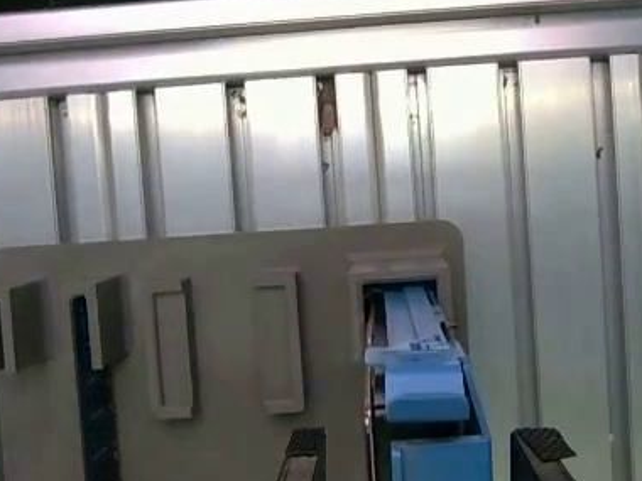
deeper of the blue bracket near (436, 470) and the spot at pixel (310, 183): the spot at pixel (310, 183)
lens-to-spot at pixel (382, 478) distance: 14.2 centimetres
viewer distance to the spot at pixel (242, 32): 29.4 centimetres
